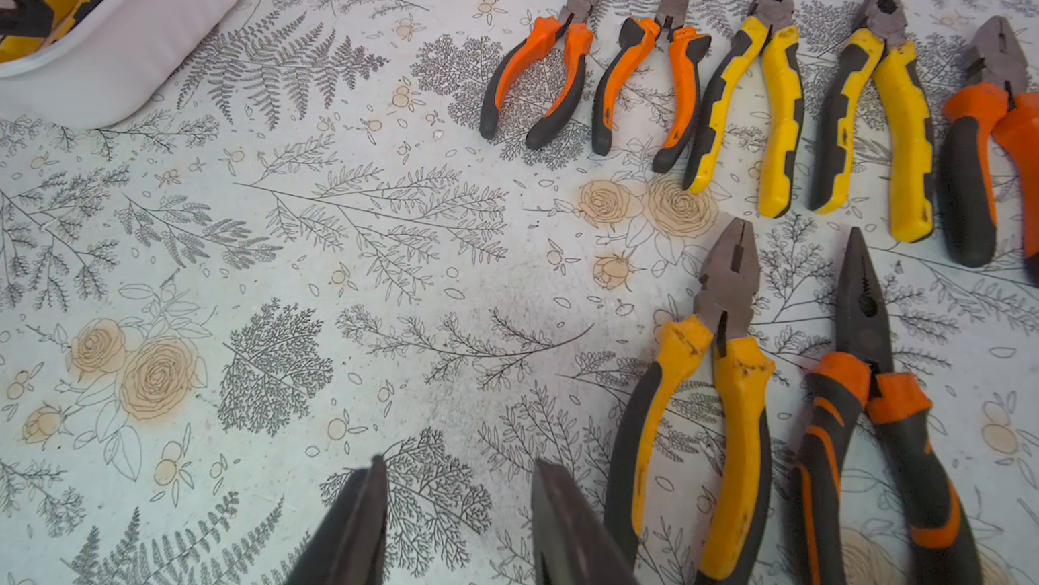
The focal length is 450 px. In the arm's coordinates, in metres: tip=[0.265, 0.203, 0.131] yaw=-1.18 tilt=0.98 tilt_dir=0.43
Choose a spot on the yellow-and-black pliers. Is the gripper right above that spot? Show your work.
Yellow-and-black pliers: at (877, 51)
Spot straight below the gripper: (469, 505)
Offset right in the image ≈ 0.240 m
Offset up in the image ≈ 0.218 m
Image right, in the arm's axes = (cos(yaw), sin(yaw)) = (cos(-1.18), sin(-1.18)) = (0.381, -0.925)
Image up, in the arm's axes = (-sin(yaw), cos(yaw)) = (0.925, 0.381)
Move = offset right × image right + offset up × image up = 0.240 × (0.381, -0.925) + 0.218 × (0.925, 0.381) = (0.293, -0.139) m
New position = tip + move = (0.265, 0.203) + (0.293, -0.139) = (0.558, 0.064) m
Length of the move = √(0.293² + (-0.139)²) = 0.324 m
Lined up (within 0.02 m)? 0.324 ≥ 0.02, so no
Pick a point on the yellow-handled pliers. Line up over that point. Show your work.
Yellow-handled pliers: at (716, 325)
Spot straight below the gripper: (469, 505)
Offset right in the image ≈ 0.113 m
Offset up in the image ≈ 0.067 m
Image right, in the arm's axes = (cos(yaw), sin(yaw)) = (cos(-1.18), sin(-1.18)) = (0.381, -0.925)
Image up, in the arm's axes = (-sin(yaw), cos(yaw)) = (0.925, 0.381)
Move = offset right × image right + offset up × image up = 0.113 × (0.381, -0.925) + 0.067 × (0.925, 0.381) = (0.105, -0.079) m
New position = tip + move = (0.265, 0.203) + (0.105, -0.079) = (0.370, 0.124) m
Length of the move = √(0.105² + (-0.079)²) = 0.131 m
Lined up to begin with (within 0.02 m)? 0.131 ≥ 0.02, so no
